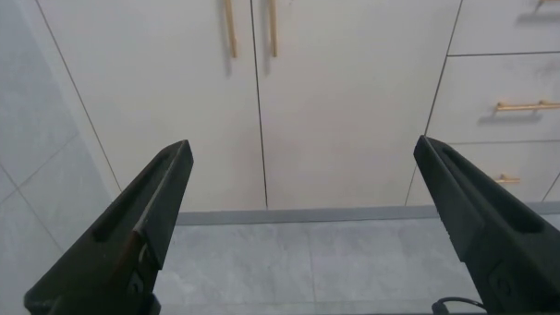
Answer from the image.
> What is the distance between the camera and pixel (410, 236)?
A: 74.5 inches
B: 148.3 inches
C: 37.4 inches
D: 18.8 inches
C: 37.4 inches
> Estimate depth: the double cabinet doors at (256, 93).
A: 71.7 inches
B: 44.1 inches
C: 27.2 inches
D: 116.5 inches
C: 27.2 inches
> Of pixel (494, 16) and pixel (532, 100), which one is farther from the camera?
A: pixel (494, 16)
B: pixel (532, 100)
B: pixel (532, 100)
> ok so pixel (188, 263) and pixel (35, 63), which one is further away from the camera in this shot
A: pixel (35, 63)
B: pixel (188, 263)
B: pixel (188, 263)
